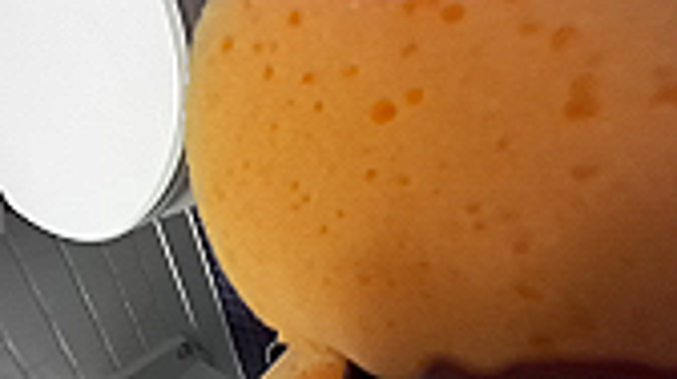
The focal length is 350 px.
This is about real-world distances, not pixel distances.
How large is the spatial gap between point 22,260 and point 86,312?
195 millimetres

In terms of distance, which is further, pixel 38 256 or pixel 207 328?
pixel 207 328

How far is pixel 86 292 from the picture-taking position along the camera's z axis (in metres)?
0.862

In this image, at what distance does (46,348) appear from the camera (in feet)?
2.592

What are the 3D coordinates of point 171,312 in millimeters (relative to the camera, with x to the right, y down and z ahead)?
(-476, 362, 1059)

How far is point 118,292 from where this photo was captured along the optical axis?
927 millimetres

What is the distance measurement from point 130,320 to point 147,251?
18.7 cm

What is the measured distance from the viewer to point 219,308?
3.985 ft

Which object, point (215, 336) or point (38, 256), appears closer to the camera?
point (38, 256)

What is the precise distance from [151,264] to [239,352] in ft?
1.577

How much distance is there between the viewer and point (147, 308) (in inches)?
39.12

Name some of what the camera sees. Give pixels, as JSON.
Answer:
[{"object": "lid", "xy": [82, 110]}]

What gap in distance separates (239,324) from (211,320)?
0.313 feet

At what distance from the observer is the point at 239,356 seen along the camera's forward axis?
1260 millimetres

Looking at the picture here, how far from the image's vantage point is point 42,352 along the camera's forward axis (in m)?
0.784

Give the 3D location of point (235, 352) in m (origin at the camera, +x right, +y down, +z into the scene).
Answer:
(-0.336, 0.579, 1.268)

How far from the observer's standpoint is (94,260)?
2.883ft
